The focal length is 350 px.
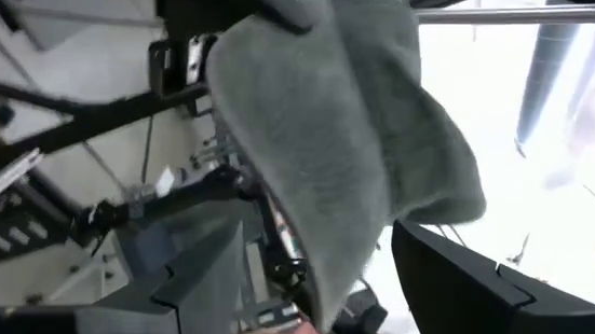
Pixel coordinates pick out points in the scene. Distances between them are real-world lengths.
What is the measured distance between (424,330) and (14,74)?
8.847ft

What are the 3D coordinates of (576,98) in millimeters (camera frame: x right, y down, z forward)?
(1493, -368, 1925)

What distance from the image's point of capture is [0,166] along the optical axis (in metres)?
0.602

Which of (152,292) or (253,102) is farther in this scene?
(253,102)

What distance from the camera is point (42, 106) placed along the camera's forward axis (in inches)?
22.50

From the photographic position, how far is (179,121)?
5021mm

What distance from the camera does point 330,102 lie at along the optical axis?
16.8 centimetres

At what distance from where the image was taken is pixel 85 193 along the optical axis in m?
2.341

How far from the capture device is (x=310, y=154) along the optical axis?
0.160 m

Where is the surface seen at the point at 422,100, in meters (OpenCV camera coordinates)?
(0.065, -0.035, 0.186)

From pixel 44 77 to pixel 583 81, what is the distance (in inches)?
128.13

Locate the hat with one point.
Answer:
(346, 156)

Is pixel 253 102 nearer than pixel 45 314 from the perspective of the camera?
No

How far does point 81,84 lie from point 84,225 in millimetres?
2454

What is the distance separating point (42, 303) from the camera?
5.804 feet

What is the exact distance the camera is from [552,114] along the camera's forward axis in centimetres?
201.1

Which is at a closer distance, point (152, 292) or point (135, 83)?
point (152, 292)

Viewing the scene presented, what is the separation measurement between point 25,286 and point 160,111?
1739 mm
